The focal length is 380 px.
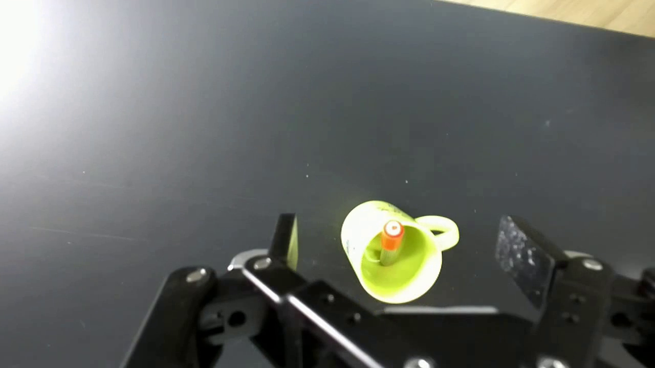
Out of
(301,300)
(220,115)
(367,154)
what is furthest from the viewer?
(367,154)

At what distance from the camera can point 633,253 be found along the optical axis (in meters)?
0.527

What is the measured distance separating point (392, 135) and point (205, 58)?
223mm

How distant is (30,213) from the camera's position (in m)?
0.400

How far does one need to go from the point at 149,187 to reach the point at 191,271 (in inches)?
13.57

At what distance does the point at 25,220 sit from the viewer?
0.401 meters

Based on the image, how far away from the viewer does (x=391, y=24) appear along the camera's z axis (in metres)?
0.419

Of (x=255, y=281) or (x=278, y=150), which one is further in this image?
(x=278, y=150)

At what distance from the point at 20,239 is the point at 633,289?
20.25 inches

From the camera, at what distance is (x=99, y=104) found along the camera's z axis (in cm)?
39.0

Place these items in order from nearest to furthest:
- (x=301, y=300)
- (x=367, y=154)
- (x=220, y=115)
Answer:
(x=301, y=300)
(x=220, y=115)
(x=367, y=154)

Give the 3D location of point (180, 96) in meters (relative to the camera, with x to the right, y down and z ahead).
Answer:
(-0.158, -0.095, 0.401)

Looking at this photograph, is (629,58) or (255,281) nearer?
(255,281)

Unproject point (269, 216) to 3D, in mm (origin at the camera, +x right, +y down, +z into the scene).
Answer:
(-70, 36, 439)

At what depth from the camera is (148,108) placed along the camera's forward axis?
39.8 centimetres

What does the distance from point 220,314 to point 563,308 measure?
91 millimetres

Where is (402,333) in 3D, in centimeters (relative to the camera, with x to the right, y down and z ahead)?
(1.5, 3.1, 7.9)

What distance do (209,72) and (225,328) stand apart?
34.5 cm

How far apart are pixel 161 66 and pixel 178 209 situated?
155mm

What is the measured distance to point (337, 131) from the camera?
433mm

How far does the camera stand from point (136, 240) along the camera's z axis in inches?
16.60

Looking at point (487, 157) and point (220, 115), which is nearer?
point (220, 115)

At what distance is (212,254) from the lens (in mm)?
437
